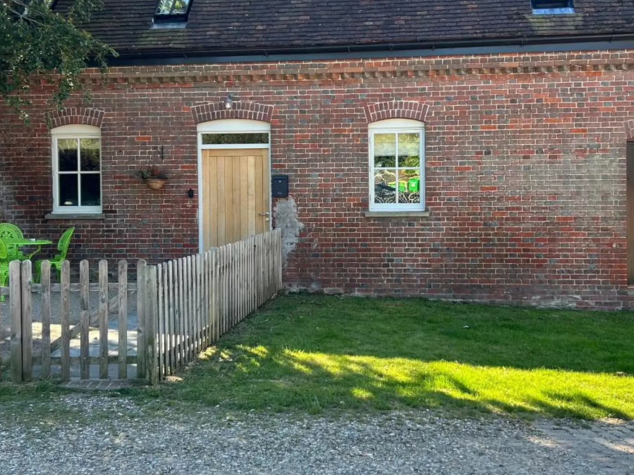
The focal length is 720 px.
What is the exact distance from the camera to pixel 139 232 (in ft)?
40.6

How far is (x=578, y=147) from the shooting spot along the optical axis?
11.0 m

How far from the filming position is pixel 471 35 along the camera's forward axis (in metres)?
11.1

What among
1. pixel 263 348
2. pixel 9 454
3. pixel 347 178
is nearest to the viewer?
pixel 9 454

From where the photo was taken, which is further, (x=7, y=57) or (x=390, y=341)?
(x=7, y=57)

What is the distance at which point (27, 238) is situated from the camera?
12552 millimetres

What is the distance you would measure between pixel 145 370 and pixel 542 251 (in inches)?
276

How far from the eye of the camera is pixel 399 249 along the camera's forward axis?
11679 mm

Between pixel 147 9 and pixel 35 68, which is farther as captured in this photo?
pixel 147 9

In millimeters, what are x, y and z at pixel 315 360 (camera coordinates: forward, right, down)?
(7486, -15, 1260)

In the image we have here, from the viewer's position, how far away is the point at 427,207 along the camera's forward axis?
11567mm

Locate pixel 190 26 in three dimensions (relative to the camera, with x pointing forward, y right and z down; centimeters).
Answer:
(1228, -216, -362)

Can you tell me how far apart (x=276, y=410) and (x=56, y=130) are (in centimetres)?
853

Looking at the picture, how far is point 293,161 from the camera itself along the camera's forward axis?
11880mm

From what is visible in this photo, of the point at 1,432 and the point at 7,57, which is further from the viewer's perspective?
the point at 7,57

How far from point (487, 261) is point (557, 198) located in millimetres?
1478

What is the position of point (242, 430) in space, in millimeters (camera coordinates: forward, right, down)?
(5450, -547, 1423)

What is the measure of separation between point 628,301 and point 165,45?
8470mm

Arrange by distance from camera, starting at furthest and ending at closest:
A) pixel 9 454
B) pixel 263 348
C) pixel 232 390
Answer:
pixel 263 348
pixel 232 390
pixel 9 454

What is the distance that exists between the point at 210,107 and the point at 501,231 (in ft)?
17.0

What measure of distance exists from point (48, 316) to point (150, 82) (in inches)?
259

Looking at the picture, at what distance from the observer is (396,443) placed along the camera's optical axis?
5.21m

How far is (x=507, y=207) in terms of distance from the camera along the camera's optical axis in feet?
37.2
